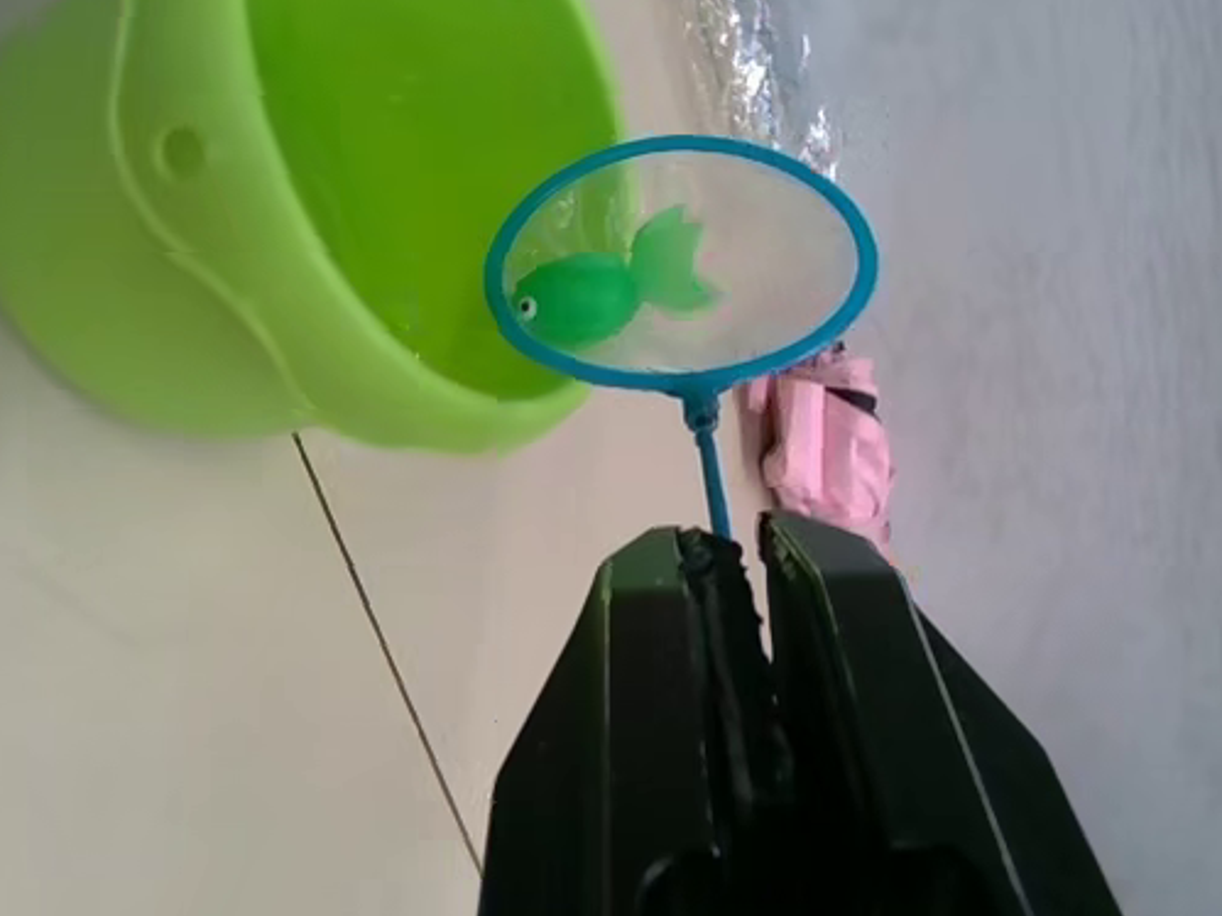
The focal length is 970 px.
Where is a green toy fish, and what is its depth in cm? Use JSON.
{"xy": [574, 300], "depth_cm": 17.4}
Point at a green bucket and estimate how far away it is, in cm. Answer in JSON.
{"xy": [248, 160], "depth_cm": 12.7}
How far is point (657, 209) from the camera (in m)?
0.19
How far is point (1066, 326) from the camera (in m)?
0.57
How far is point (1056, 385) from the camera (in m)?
0.59
